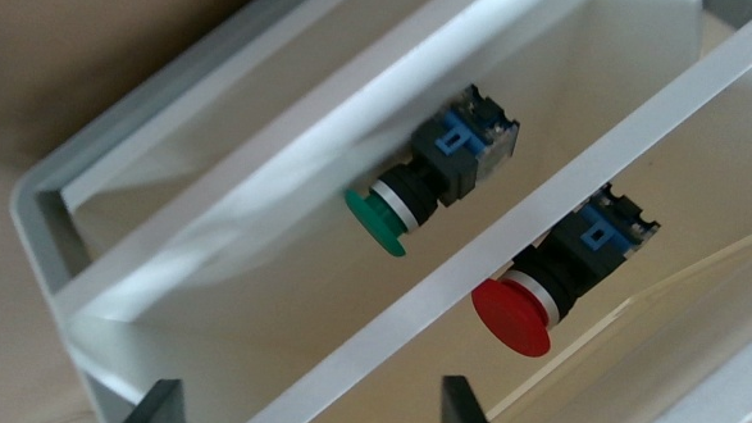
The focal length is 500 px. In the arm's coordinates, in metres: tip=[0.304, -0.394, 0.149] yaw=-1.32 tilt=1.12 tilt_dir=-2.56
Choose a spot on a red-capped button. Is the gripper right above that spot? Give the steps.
Red-capped button: pixel (509, 309)
Spot straight below the gripper: (162, 145)
Offset right in the picture ≈ 0.080 m
Offset up in the picture ≈ -0.018 m
Picture right, in the arm's axes = (cos(yaw), sin(yaw)) = (cos(-1.32), sin(-1.32)) = (0.248, -0.969)
Picture up, in the arm's axes = (-sin(yaw), cos(yaw)) = (0.969, 0.248)
Move = offset right * picture right + offset up * picture up = 0.080 * (0.248, -0.969) + (-0.018) * (0.969, 0.248) = (0.002, -0.082) m
Target = tip + move = (0.304, -0.394) + (0.002, -0.082) = (0.306, -0.476) m
Length of the move = sqrt(0.002^2 + (-0.082)^2) = 0.082 m
Lined up (within 0.02 m)? 0.082 >= 0.02, so no
